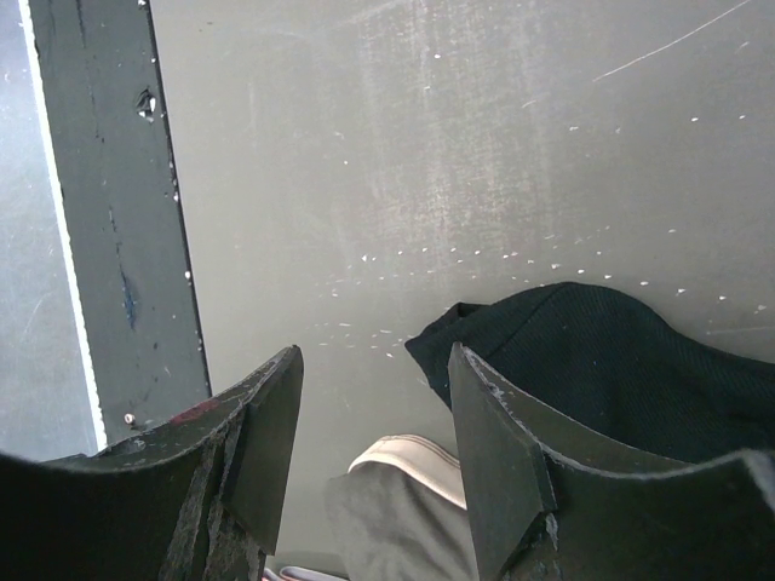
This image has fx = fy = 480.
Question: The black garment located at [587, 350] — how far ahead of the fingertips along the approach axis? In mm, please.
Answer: ~36 mm

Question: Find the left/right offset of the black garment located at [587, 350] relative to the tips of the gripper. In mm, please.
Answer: 94 mm right

